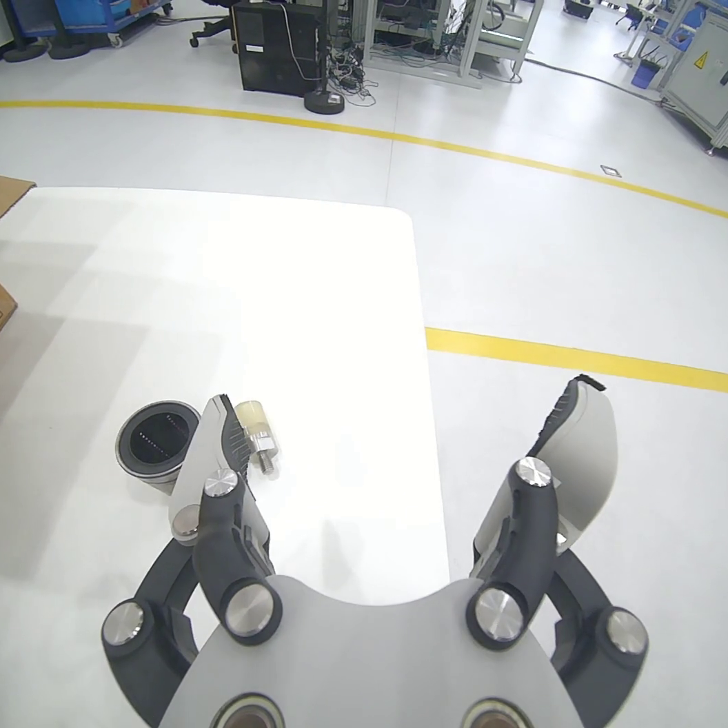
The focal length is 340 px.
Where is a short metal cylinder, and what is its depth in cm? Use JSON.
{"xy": [153, 440], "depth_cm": 21.5}
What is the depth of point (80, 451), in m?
0.257
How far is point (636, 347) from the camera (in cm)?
130.6
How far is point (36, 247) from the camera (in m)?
0.367
